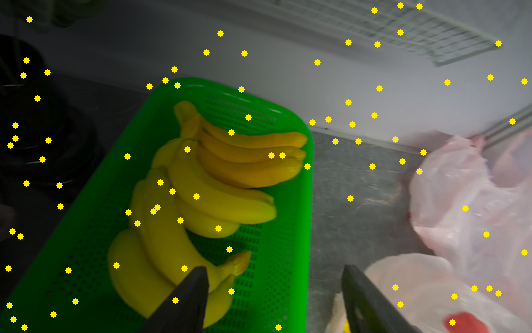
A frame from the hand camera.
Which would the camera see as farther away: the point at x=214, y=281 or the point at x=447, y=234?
point at x=447, y=234
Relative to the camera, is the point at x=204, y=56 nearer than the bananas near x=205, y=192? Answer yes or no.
no
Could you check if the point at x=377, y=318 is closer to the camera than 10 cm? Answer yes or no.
yes
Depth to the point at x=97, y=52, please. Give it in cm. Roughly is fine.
39
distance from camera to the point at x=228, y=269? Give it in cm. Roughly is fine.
26
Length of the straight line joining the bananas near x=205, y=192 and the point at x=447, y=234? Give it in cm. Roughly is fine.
42
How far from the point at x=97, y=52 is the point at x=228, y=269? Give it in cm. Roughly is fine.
44
